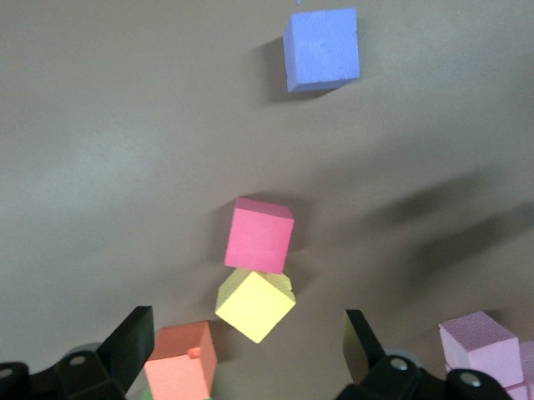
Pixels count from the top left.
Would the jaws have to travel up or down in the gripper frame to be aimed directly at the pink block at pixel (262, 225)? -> Up.
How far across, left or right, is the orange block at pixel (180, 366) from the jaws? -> Left: 8.5 cm.
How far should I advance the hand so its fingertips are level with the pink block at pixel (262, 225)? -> 15.8 cm.
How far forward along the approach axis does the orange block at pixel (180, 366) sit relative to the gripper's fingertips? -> 16.9 cm.
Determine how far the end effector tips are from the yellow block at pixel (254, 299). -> 17.5 cm.
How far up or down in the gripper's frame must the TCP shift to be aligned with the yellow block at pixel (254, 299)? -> Down: 5.2 cm.
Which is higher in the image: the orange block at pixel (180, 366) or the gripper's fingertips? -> The gripper's fingertips.
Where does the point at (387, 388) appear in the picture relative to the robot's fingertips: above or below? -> Below.
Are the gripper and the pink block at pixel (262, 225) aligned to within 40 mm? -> Yes.
